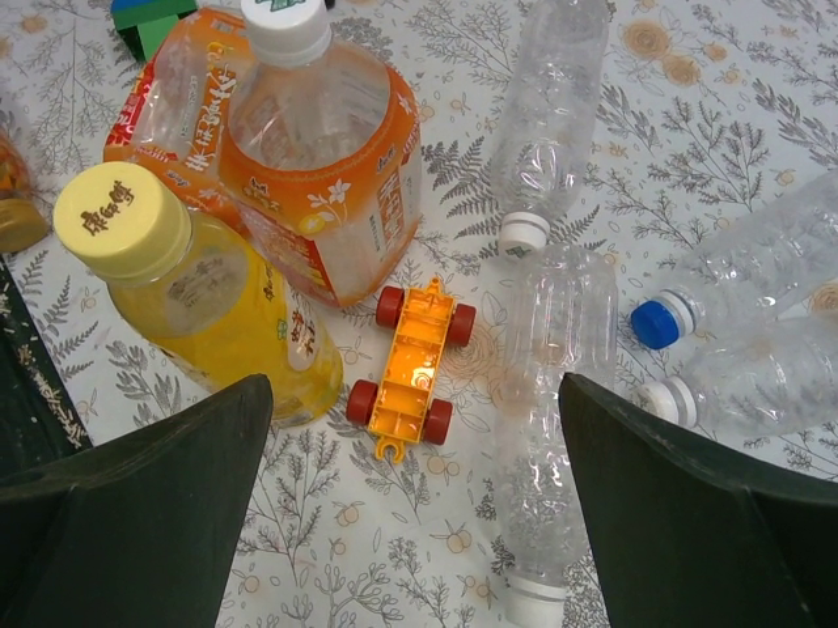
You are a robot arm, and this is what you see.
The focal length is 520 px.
Input: Is the 2 cm opening of the gripper wide enough for the yellow cap at pixel (118, 219)? Write 1 for yes and 0 for no.
Output: 0
Input: The white cap at pixel (290, 32) is the target. Which way does the yellow cap at pixel (118, 219) have to move in the image to reach it, right or left?
Output: right
Input: Where is the white cap at pixel (290, 32) vertically in the frame compared to the yellow cap at pixel (118, 219), up or down?
Output: up
